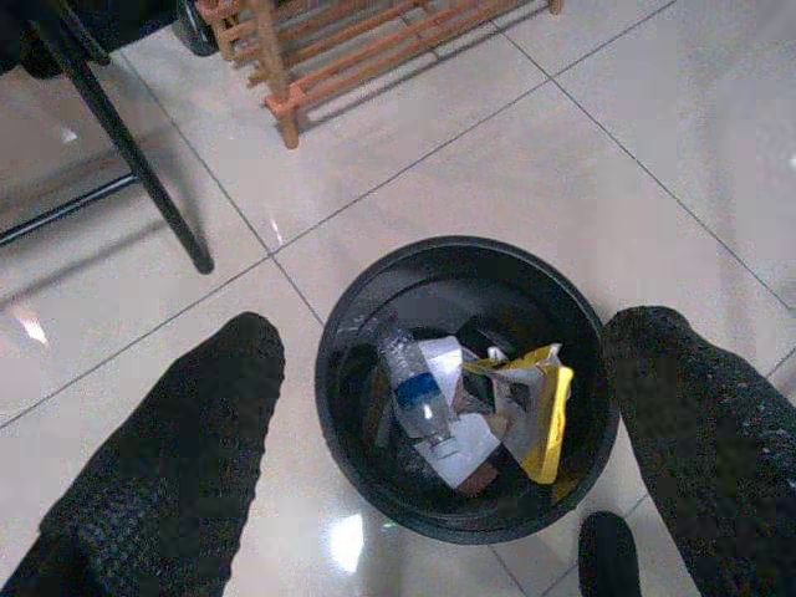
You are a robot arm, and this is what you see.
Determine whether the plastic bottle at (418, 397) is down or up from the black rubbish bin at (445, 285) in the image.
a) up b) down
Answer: b)
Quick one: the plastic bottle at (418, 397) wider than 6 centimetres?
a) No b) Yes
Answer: a)
